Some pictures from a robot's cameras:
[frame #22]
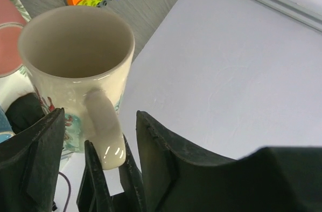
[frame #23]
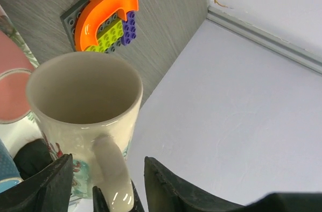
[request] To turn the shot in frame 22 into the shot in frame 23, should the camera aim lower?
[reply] no
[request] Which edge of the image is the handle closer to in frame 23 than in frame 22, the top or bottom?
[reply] bottom
